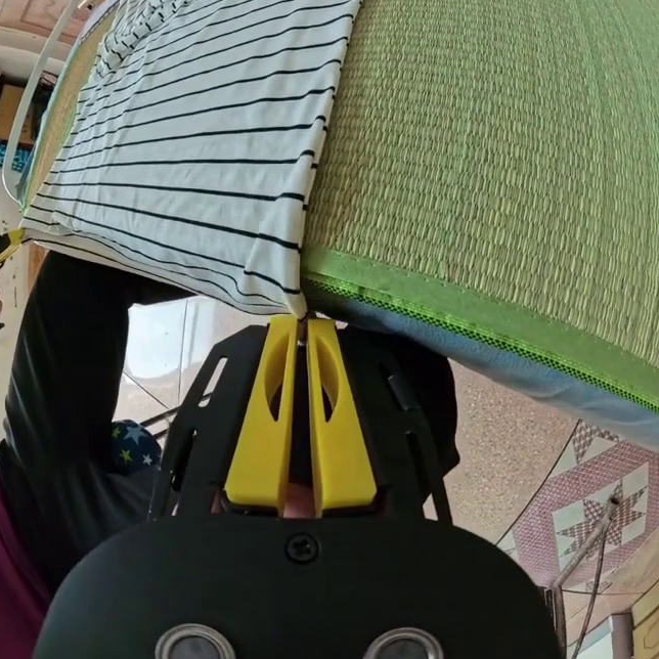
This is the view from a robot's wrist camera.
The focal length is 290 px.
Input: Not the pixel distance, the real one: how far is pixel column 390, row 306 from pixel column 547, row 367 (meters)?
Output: 0.090 meters
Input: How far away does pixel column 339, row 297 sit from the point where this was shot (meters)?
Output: 0.160 meters
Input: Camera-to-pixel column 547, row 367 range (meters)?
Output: 0.123 meters
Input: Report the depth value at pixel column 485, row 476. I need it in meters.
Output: 0.763 meters
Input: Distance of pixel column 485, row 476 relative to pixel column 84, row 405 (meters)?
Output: 1.025 meters
